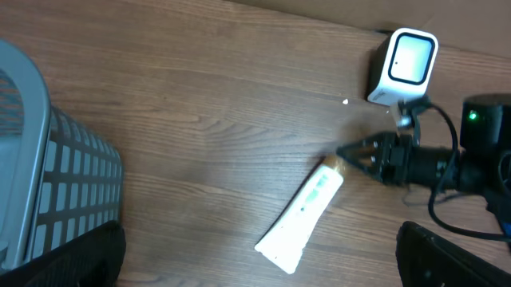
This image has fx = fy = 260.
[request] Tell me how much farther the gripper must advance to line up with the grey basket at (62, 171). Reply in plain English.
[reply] 5.4 in in the pointing direction.
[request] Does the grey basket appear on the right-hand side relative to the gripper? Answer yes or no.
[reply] no
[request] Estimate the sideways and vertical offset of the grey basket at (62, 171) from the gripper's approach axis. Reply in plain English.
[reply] Go 7.3 in to the left and 2.3 in down.
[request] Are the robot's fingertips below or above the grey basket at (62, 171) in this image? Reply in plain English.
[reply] In the image, the robot's fingertips are below the grey basket at (62, 171).
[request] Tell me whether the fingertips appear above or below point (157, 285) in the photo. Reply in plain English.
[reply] The fingertips appear above point (157, 285) in the photo.
